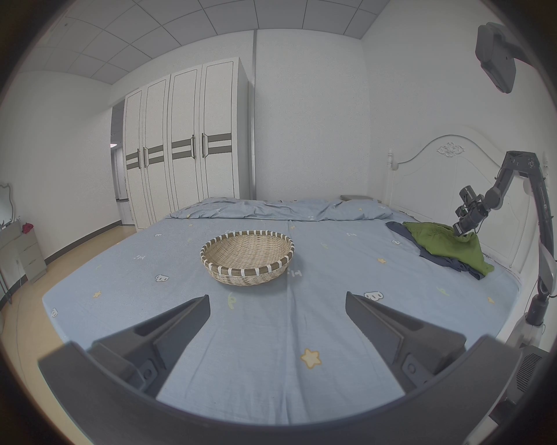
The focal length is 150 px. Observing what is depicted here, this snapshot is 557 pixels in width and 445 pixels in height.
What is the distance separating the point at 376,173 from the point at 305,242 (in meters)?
1.640

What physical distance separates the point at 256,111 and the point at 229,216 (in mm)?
1506

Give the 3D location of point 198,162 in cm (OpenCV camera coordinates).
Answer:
(-78.8, -60.4, 132.6)

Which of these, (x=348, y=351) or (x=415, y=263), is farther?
(x=415, y=263)

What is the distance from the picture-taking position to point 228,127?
4.022ft

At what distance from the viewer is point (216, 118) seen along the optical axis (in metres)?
1.191

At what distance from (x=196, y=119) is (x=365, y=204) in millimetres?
1709

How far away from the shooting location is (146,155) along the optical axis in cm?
127.4

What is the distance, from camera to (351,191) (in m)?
1.909

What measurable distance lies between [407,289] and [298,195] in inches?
67.55

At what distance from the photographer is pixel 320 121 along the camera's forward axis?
64.67 inches

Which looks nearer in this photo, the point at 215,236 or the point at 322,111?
the point at 215,236

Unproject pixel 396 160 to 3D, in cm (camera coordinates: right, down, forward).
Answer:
(114.9, -61.2, 116.4)

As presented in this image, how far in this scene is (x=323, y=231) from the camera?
742 millimetres

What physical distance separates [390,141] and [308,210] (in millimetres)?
1294

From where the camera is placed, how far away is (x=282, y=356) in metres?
0.202

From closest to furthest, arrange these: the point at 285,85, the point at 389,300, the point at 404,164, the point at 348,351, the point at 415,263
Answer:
the point at 348,351, the point at 389,300, the point at 415,263, the point at 404,164, the point at 285,85

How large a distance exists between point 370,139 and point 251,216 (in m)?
1.897

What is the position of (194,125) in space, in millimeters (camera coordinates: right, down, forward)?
(-826, -962, 1203)

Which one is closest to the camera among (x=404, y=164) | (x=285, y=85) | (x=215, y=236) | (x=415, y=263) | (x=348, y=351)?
(x=348, y=351)

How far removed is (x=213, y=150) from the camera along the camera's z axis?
129.2 cm

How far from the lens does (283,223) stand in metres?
0.845

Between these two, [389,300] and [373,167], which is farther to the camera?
[373,167]
